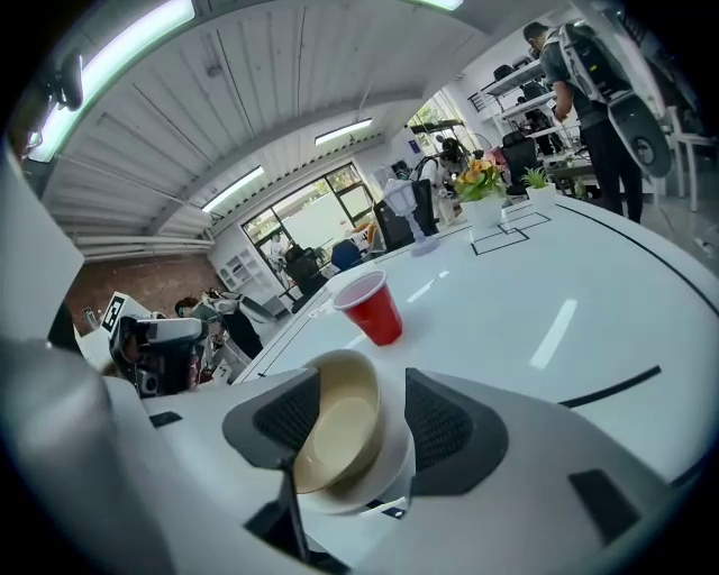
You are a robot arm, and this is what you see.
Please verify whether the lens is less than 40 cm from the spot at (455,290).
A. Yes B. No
A.
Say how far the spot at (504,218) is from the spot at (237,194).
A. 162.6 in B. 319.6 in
A.
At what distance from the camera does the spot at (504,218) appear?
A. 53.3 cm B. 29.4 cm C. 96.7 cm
B.
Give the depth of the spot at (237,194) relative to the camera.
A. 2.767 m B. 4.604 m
A.
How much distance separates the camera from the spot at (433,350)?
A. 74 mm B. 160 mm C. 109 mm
B.
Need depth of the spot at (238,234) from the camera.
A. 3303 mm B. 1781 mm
A.
